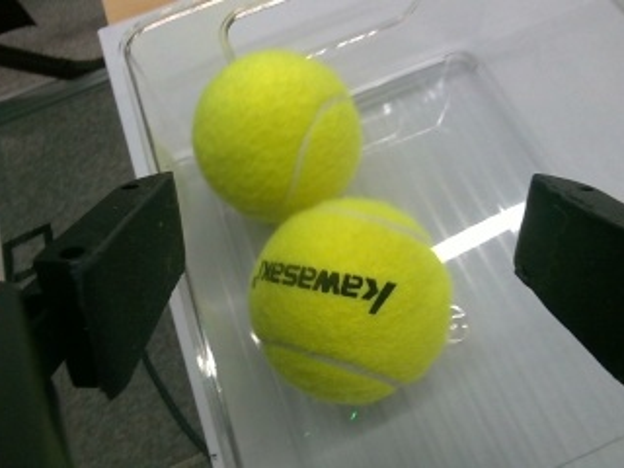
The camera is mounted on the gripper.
From the viewpoint of this photo, the surface at (367, 400) is 135 mm away.
From the surface at (342, 147) to the surface at (51, 295) it is 105 mm.
The nearer to the camera, of the surface at (342, 147) and the surface at (213, 351), is the surface at (342, 147).
As far as I can tell, the surface at (51, 295) is 68 mm from the camera.
The distance of the surface at (467, 330) from the surface at (227, 28) is about 212 mm.
